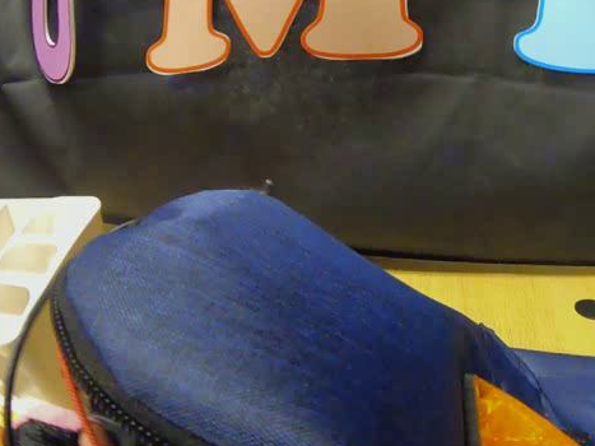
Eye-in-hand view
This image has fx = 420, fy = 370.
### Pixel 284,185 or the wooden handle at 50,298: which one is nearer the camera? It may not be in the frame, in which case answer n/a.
n/a

### Point to the schoolbag, then give the depth in centimeters. It may not be in the frame, in which case answer n/a.
249,351, 10.4 centimetres

